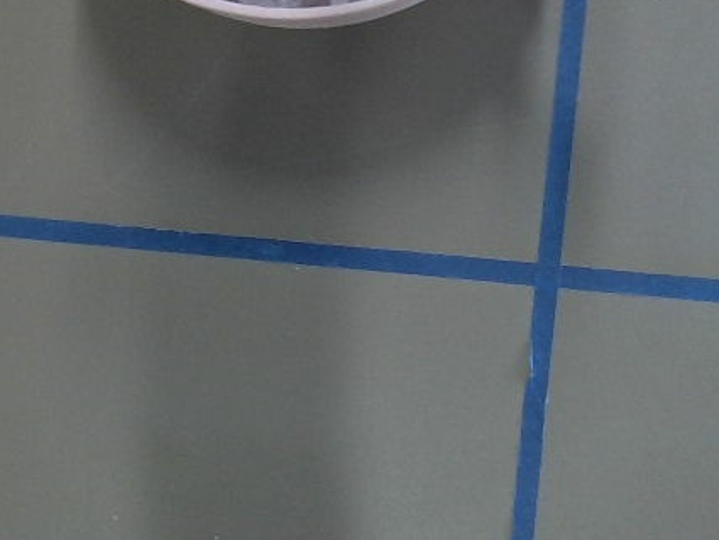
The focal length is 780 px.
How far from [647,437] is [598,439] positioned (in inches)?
0.82

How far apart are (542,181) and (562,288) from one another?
0.05 metres

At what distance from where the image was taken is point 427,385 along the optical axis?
0.34 meters

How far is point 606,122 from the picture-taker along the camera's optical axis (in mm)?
338

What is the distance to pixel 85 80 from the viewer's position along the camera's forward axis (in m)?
0.35

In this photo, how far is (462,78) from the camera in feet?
1.11

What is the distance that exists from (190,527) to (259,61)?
0.685ft

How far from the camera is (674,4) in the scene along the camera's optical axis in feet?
1.10

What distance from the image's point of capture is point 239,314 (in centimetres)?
34.8

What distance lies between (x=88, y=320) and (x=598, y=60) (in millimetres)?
253

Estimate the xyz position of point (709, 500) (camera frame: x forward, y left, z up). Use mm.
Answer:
(342, -150, -99)

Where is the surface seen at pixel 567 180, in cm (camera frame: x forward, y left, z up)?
(33.9, -9.0, 3.9)

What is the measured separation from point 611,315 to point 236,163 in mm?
177

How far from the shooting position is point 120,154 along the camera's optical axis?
0.35 meters

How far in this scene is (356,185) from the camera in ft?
1.13

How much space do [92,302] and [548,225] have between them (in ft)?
0.67

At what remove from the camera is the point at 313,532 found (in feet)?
1.15

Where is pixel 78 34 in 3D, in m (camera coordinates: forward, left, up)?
(0.346, 0.126, 0.106)
